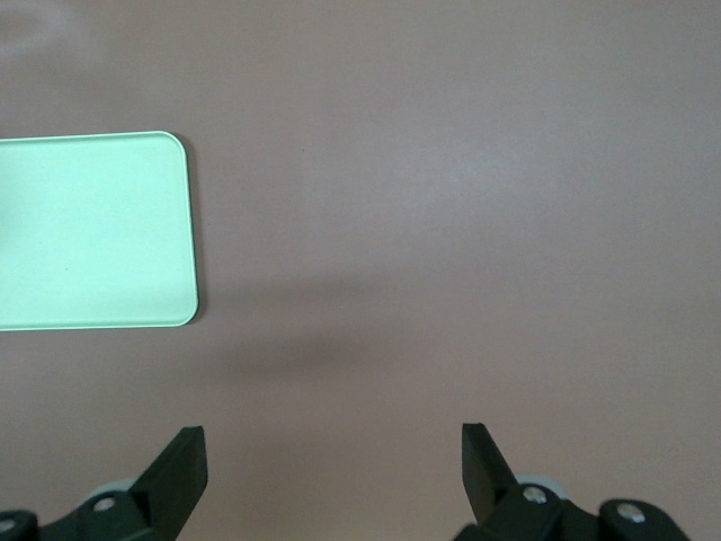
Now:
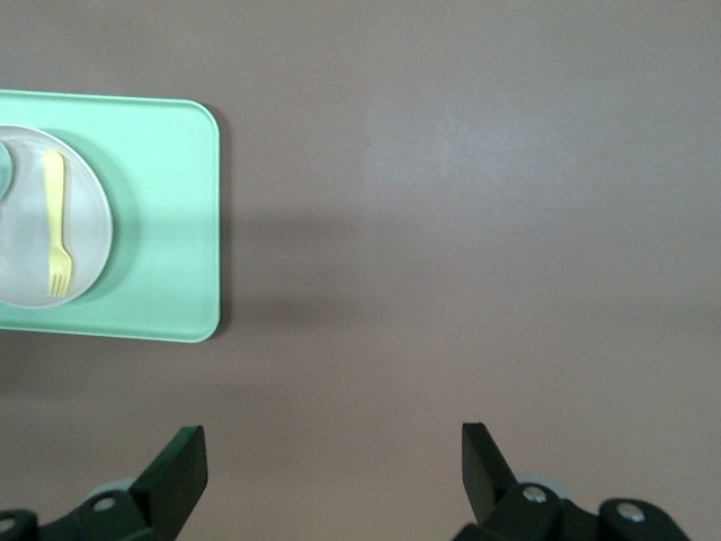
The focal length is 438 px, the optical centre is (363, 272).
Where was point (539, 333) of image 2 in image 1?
[462, 293]
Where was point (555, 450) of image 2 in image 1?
[492, 396]
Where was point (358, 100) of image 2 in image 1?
[292, 118]
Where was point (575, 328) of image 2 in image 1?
[491, 286]
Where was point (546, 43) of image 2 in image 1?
[434, 59]
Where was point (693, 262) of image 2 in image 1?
[580, 220]
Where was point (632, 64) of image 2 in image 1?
[503, 68]
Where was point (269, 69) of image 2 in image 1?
[220, 101]
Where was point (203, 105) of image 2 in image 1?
[171, 133]
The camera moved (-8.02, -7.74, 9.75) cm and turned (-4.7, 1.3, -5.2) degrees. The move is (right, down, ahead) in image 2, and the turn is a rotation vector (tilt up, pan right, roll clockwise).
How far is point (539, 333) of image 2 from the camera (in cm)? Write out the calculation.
Match in image 1: (462, 293)
Lens distortion: small
With the camera's turn undone = (462, 293) rotated by (4.7, -1.3, 5.2) degrees = (451, 265)
Parallax in x = 451 − 539 = -88 px
Pixels from centre = 451 − 363 = 88 px
Depth = (focal length × move right − pixels from centre × move ahead) ÷ parallax = (438 × (-8.02) − 88 × 9.75) ÷ (-88) = (-3512.76 − 858) ÷ (-88) = -4370.76 ÷ (-88) = 49.7 cm
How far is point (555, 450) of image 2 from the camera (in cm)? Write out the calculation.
Match in image 1: (492, 396)
Lens distortion: small
With the camera's turn undone = (492, 396) rotated by (4.7, -1.3, 5.2) degrees = (469, 368)
Parallax in x = 469 − 555 = -86 px
Pixels from centre = 469 − 363 = 106 px
Depth = (focal length × move right − pixels from centre × move ahead) ÷ parallax = (438 × (-8.02) − 106 × 9.75) ÷ (-86) = (-3512.76 − 1033.5) ÷ (-86) = -4546.26 ÷ (-86) = 52.9 cm
